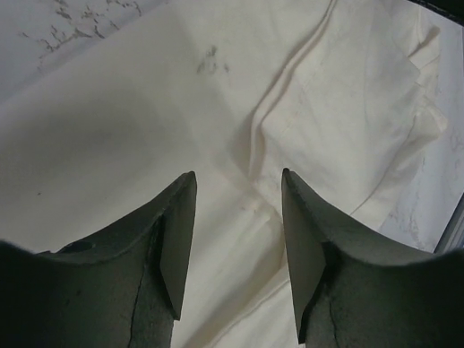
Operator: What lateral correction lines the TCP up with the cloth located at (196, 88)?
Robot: left 0.020 metres
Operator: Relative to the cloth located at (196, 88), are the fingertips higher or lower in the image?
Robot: lower
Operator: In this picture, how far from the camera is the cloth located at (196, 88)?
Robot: approximately 0.173 metres
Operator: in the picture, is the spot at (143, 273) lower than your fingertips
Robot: yes
